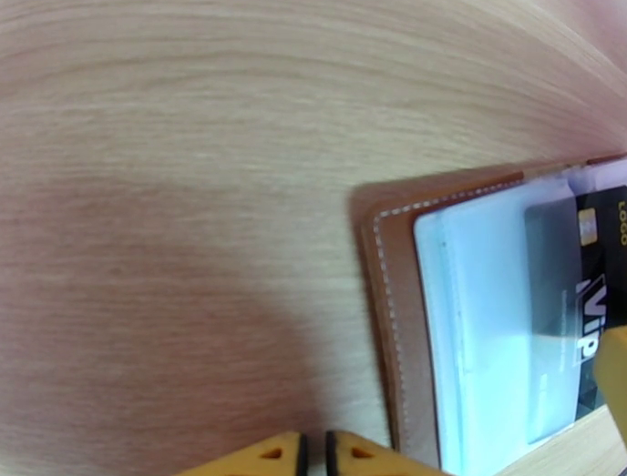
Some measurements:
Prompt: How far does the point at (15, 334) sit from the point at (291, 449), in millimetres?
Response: Approximately 70 millimetres.

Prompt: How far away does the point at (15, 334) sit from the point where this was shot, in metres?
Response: 0.066 metres or so.

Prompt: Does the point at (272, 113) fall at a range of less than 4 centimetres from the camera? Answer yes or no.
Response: no

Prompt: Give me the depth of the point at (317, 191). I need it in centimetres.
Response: It's about 8.7 centimetres away.

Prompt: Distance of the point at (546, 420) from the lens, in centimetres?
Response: Looks like 10.5 centimetres.

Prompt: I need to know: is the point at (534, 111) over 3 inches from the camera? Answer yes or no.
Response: yes

